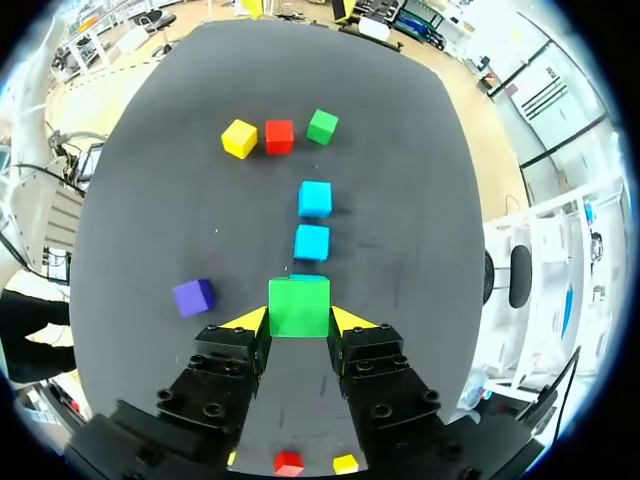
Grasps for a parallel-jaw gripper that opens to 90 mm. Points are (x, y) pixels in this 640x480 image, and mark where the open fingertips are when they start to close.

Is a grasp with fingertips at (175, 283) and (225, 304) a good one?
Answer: Yes

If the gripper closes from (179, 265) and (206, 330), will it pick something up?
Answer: Yes

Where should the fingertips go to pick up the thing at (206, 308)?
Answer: [[171, 297], [225, 290]]

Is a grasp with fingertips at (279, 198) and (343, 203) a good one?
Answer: Yes

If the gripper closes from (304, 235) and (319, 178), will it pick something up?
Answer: No

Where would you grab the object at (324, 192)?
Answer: [[289, 201], [334, 204]]

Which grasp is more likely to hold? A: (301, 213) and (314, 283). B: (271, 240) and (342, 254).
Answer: B

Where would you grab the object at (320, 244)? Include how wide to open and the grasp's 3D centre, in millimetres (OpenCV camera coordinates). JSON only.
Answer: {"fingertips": [[283, 242], [332, 248]], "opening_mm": 52, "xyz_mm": [3, 13, 223]}

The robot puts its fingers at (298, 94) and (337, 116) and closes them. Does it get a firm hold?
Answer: No

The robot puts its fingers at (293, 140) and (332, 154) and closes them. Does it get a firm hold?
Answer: No

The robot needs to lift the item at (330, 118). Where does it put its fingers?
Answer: [[302, 124], [338, 139]]

